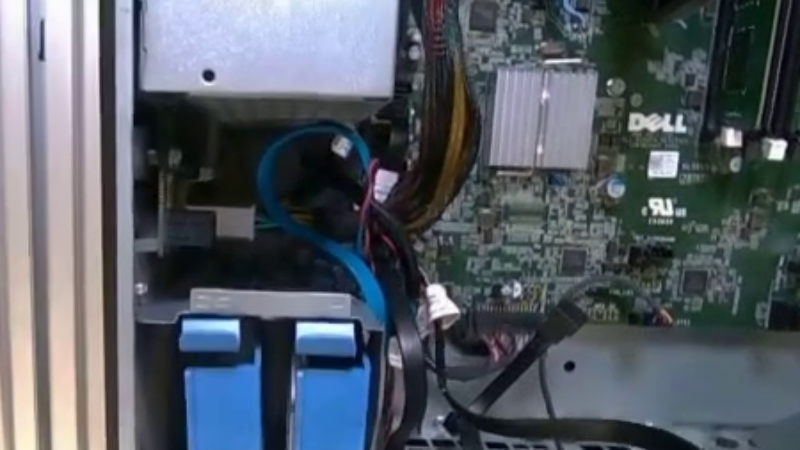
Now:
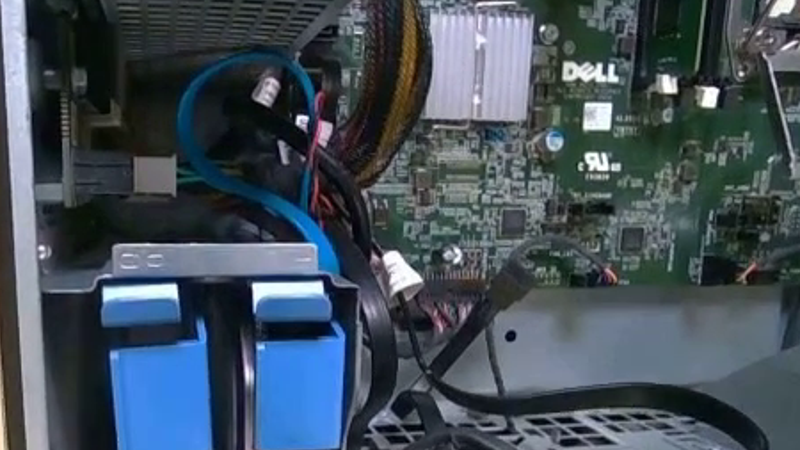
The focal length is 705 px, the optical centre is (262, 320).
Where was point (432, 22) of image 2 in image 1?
[500, 78]
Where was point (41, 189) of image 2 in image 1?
[140, 243]
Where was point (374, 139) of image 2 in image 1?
[428, 193]
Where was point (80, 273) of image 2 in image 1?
[170, 304]
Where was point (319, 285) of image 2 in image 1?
[349, 327]
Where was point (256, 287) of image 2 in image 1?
[300, 326]
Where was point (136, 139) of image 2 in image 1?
[225, 188]
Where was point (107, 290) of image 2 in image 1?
[185, 323]
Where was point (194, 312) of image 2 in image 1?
[254, 341]
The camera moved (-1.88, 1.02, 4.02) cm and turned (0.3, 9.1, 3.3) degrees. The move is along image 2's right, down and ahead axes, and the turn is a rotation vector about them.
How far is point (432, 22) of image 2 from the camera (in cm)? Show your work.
Match in image 1: (500, 78)
Lens distortion: small
Without the rotation = (500, 78) rotated by (-0.3, -9.1, -3.3) degrees = (367, 82)
Shift in x = 367 − 432 = -65 px
Pixels from centre = 367 − 262 = 105 px
Depth = (focal length × move right − pixels from centre × move ahead) / shift = (705 × (-1.88) − 105 × 4.02) / (-65) = (-1325.4 − 422.1) / (-65) = -1747.5 / (-65) = 26.9 cm
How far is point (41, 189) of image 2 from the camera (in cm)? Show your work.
Match in image 1: (140, 243)
Lens distortion: small
Without the rotation = (140, 243) rotated by (-0.3, -9.1, -3.3) degrees = (16, 254)
Shift in y = 254 − 189 = 65 px
Pixels from centre = 254 − 320 = -66 px
Depth = (focal length × move down − pixels from centre × move ahead) / shift = (705 × 1.02 − (-66) × 4.02) / 65 = (719.1 − (-265.32)) / 65 = 984.42 / 65 = 15.1 cm
